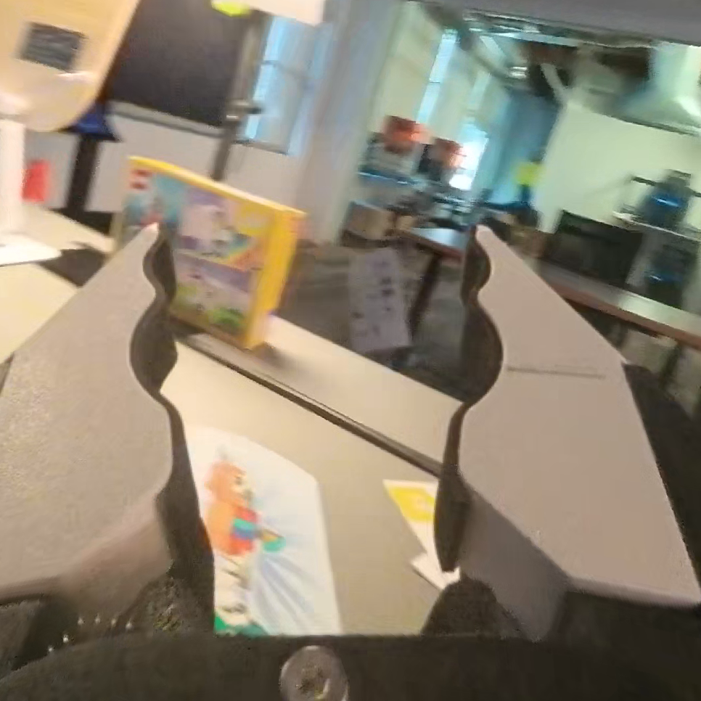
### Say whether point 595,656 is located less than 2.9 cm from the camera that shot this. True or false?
false

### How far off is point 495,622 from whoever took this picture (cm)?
Approximately 6.4 cm.

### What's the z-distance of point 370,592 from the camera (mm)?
322 mm.

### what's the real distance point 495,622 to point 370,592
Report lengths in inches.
10.8 in or so.

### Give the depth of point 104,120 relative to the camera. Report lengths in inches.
Approximately 68.4 in.

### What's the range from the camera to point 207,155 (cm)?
423.7 cm from the camera.

